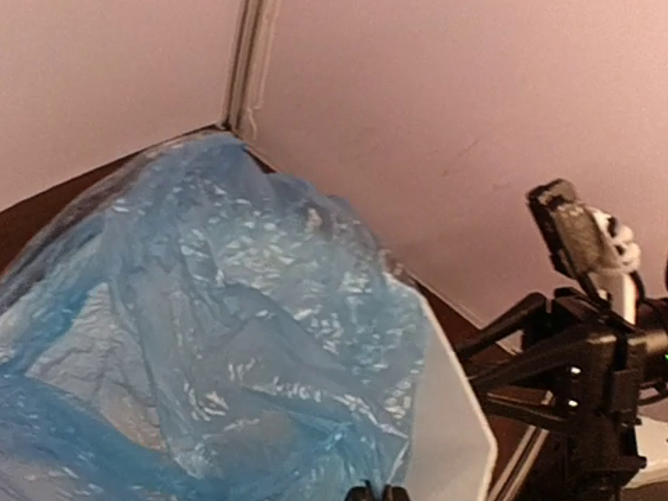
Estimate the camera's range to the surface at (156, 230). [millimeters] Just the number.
191
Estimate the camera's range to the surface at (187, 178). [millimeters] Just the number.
206
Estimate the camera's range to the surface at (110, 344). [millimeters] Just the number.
170
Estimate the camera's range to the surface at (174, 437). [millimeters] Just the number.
166
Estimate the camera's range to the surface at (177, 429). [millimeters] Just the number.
167
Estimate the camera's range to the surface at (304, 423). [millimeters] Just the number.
171
